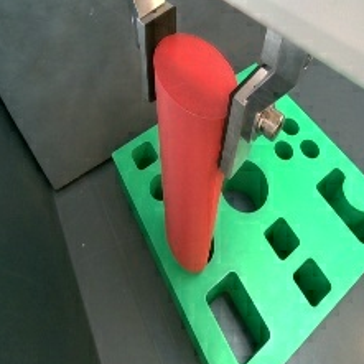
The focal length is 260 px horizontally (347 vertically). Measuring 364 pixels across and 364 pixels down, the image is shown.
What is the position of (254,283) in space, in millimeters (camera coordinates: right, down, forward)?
(67, 71, 242)

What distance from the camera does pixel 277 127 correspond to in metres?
0.115

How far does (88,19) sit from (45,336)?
0.259m

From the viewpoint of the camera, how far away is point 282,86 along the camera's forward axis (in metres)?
0.100

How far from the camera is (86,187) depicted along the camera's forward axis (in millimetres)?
345

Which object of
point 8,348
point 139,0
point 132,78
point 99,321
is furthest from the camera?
point 132,78

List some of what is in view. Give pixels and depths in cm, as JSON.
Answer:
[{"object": "green block", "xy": [341, 265], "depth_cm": 24.9}, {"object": "red peg", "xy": [190, 152], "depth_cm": 13.4}]

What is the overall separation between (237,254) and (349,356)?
133 mm

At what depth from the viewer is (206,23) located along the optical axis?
1.221 feet

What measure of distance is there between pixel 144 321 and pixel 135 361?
0.029 metres

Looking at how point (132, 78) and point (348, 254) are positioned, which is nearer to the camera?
point (348, 254)

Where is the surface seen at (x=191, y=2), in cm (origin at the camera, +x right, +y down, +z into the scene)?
(1.4, -18.8, 35.4)

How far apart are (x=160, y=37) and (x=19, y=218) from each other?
196mm

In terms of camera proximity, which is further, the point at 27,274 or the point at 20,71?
the point at 20,71

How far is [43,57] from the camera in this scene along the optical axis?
0.962 feet

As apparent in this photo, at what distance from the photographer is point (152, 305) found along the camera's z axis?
28.0 centimetres

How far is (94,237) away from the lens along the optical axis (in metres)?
0.314

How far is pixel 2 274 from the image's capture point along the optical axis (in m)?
0.186
